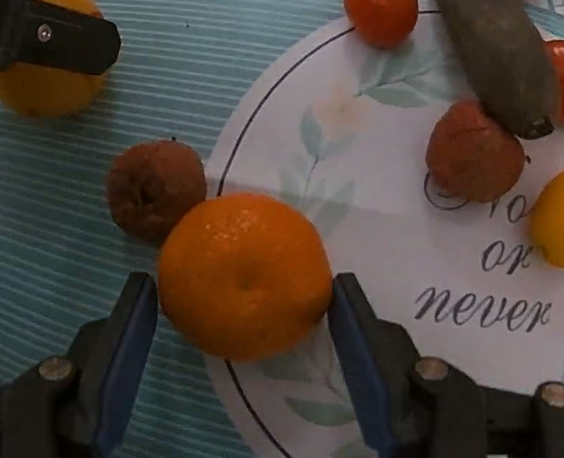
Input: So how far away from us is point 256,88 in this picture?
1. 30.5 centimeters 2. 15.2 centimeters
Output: 2
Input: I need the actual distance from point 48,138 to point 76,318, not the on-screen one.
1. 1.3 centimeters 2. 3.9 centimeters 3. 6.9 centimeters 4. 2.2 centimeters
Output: 3
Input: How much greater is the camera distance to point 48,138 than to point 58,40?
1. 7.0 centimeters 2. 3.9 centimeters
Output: 2
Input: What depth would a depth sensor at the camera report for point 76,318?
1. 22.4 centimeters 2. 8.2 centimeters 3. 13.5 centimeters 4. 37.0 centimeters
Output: 3
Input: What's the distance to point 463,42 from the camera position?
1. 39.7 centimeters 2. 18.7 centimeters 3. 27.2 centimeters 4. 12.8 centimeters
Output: 4
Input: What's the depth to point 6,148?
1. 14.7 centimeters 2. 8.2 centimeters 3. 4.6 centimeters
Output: 1
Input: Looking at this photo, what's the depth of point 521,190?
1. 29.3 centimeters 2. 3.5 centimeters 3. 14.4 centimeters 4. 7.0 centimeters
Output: 3
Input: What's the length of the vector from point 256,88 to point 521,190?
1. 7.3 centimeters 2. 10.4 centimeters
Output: 2
